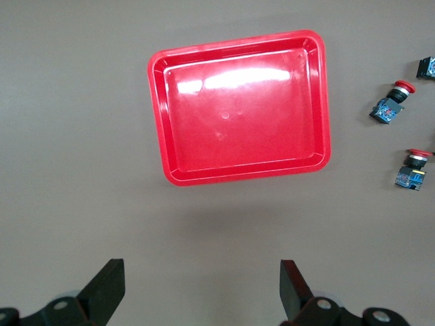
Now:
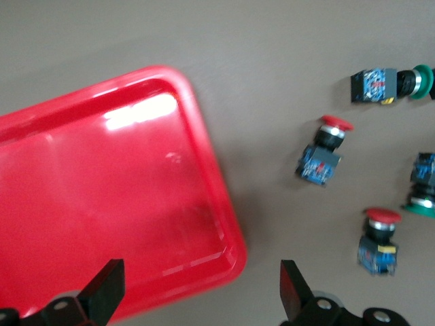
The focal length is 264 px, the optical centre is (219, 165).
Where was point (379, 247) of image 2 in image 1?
[413, 171]
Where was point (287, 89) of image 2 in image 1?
[377, 61]
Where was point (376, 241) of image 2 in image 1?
[412, 167]
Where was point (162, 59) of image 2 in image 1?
[307, 28]
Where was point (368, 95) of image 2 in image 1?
[430, 72]
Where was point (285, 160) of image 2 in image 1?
[365, 106]
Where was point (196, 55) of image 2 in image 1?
[327, 29]
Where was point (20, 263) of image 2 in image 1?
[191, 134]
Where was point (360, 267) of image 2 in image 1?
[395, 187]
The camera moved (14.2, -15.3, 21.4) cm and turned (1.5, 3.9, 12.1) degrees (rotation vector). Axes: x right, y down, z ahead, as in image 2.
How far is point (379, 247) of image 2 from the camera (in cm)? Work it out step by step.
Match in image 1: (413, 171)
Lens distortion: small
With the camera's turn undone = (413, 171) rotated by (-1.5, -3.9, -12.1) degrees = (384, 140)
Disparity in y = 140 - 247 = -107 px
Pixels from centre = 140 - 165 = -25 px
Depth = (focal length × move down - pixels from centre × move ahead) / disparity = (264 × (-15.3) - (-25) × 21.4) / (-107) = (-4039.2 - (-535)) / (-107) = -3504.2 / (-107) = 32.7 cm
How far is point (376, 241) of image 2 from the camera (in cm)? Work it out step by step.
Match in image 1: (412, 167)
Lens distortion: small
With the camera's turn undone = (412, 167) rotated by (-1.5, -3.9, -12.1) degrees = (383, 137)
Disparity in y = 137 - 241 = -104 px
Pixels from centre = 137 - 165 = -28 px
Depth = (focal length × move down - pixels from centre × move ahead) / disparity = (264 × (-15.3) - (-28) × 21.4) / (-104) = (-4039.2 - (-599.2)) / (-104) = -3440 / (-104) = 33.1 cm
